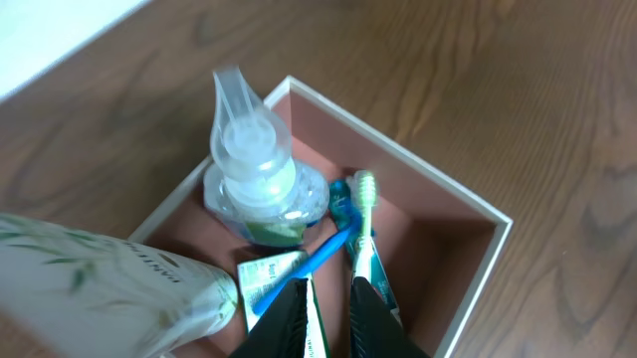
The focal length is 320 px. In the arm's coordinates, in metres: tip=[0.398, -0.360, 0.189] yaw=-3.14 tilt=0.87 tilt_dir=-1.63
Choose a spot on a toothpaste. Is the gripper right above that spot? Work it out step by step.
Toothpaste: at (262, 271)
Spot straight below the gripper: (304, 310)
Error right in the picture ≈ -0.032 m
Error up in the picture ≈ 0.028 m
Picture right, in the arm's axes = (cos(yaw), sin(yaw)) = (cos(-3.14), sin(-3.14)) = (-1.000, -0.002)
Picture up, in the arm's axes = (-sin(yaw), cos(yaw)) = (0.002, -1.000)
Move = error right × picture right + error up × picture up = -0.032 × (-1.000, -0.002) + 0.028 × (0.002, -1.000) = (0.032, -0.028) m
Target = tip + move = (0.398, -0.360) + (0.032, -0.028) = (0.430, -0.388) m
Length of the move = √(0.032² + (-0.028)²) = 0.043 m
Lined up (within 0.02 m)? 0.043 ≥ 0.02, so no
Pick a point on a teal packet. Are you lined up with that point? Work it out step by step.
Teal packet: at (341, 204)
Spot straight below the gripper: (304, 310)
Error right in the picture ≈ 0.031 m
Error up in the picture ≈ 0.088 m
Picture right, in the arm's axes = (cos(yaw), sin(yaw)) = (cos(-3.14), sin(-3.14)) = (-1.000, -0.002)
Picture up, in the arm's axes = (-sin(yaw), cos(yaw)) = (0.002, -1.000)
Move = error right × picture right + error up × picture up = 0.031 × (-1.000, -0.002) + 0.088 × (0.002, -1.000) = (-0.031, -0.088) m
Target = tip + move = (0.398, -0.360) + (-0.031, -0.088) = (0.367, -0.448) m
Length of the move = √((-0.031)² + (-0.088)²) = 0.093 m
Lined up (within 0.02 m)? 0.093 ≥ 0.02, so no
